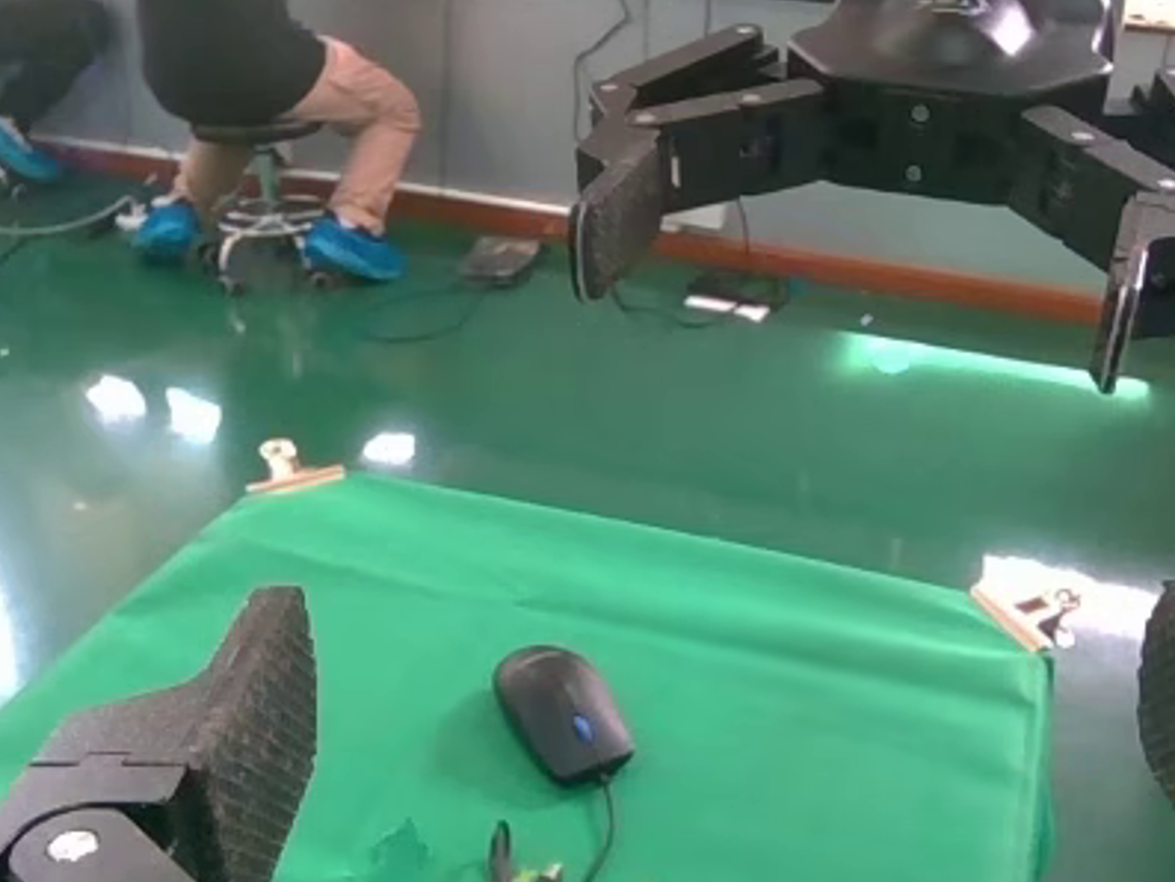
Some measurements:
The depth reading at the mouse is 74.5 cm.
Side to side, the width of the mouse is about 5.9 cm.
